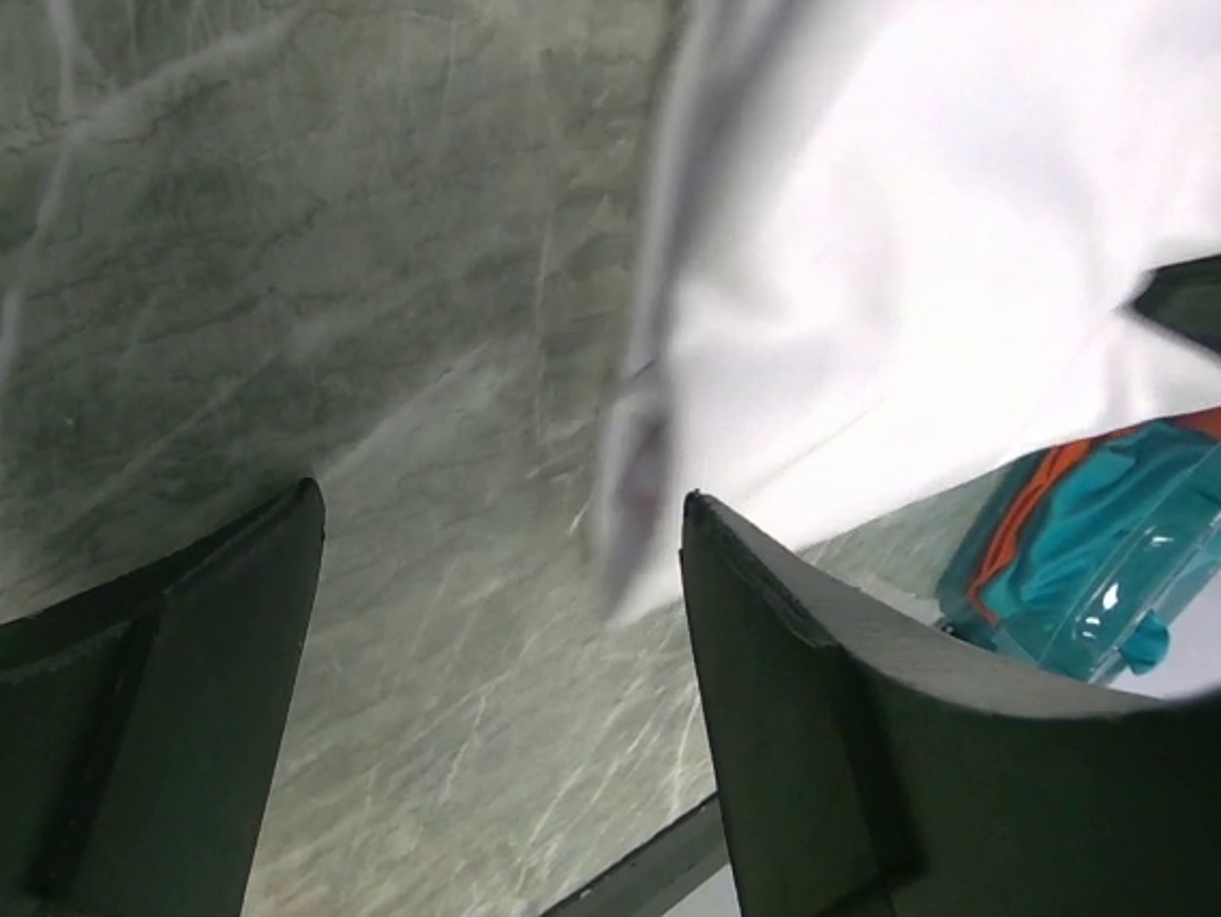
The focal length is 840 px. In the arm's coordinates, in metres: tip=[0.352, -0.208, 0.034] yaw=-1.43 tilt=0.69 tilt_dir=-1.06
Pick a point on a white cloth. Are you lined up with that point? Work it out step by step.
White cloth: pixel (924, 61)
Where the gripper would land if lowered straight down: (432, 442)
Error right in the picture ≈ 0.102 m
Error up in the picture ≈ 0.060 m
Picture right, in the arm's axes = (cos(yaw), sin(yaw)) = (cos(-1.43), sin(-1.43)) = (0.140, -0.990)
Picture up, in the arm's axes = (-sin(yaw), cos(yaw)) = (0.990, 0.140)
Move = error right × picture right + error up × picture up = 0.102 × (0.140, -0.990) + 0.060 × (0.990, 0.140) = (0.074, -0.093) m
New position = tip + move = (0.352, -0.208) + (0.074, -0.093) = (0.426, -0.301) m
Distance to move = √(0.074² + (-0.093)²) = 0.119 m
Lined up (within 0.02 m)? 0.119 ≥ 0.02, so no
